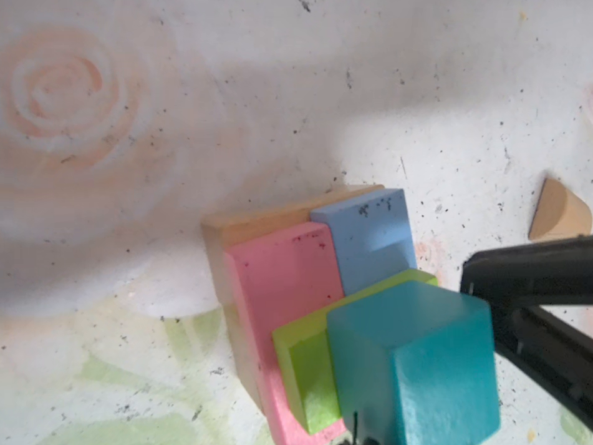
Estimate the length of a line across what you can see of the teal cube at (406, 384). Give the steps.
Actual size: about 3.9 cm
Endpoints: (338, 395), (494, 370)
Apparent size = sqrt((494 - 338)^2 + (395 - 370)^2) = 158 px
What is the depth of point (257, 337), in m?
0.11
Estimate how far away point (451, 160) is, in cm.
20.4
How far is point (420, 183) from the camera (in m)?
0.20
